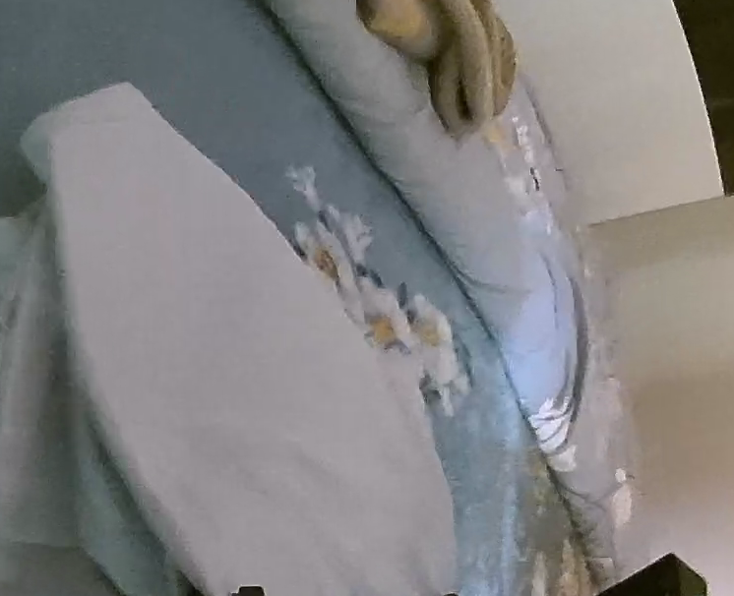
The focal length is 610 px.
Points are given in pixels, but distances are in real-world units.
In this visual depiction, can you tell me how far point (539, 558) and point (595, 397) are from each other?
0.25m

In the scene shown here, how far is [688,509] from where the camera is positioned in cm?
238.9

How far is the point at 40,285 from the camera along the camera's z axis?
0.453 ft

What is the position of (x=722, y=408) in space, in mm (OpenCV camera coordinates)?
(1836, 421, 2660)

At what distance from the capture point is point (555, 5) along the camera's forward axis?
4.806 ft

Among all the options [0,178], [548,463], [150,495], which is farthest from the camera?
[548,463]

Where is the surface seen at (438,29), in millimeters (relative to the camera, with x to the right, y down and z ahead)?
(67, -215, 451)

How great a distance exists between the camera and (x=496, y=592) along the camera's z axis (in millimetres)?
467

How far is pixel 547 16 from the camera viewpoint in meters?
1.50

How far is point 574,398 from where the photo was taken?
2.317ft

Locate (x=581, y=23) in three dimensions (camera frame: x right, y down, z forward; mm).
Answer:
(629, -779, 1493)

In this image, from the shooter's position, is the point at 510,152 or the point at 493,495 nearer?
the point at 493,495

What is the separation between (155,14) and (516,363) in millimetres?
464

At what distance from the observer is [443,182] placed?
1.561 feet

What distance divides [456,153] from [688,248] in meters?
3.03

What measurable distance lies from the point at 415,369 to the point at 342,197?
0.12 metres

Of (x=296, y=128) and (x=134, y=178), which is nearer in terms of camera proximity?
(x=134, y=178)

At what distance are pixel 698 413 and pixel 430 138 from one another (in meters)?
2.86

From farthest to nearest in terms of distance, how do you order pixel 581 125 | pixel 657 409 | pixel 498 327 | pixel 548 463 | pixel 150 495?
1. pixel 657 409
2. pixel 581 125
3. pixel 548 463
4. pixel 498 327
5. pixel 150 495

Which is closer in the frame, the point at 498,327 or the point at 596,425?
the point at 498,327

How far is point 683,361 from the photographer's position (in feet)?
9.73

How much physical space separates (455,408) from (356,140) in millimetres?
214

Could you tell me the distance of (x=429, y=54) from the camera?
471mm
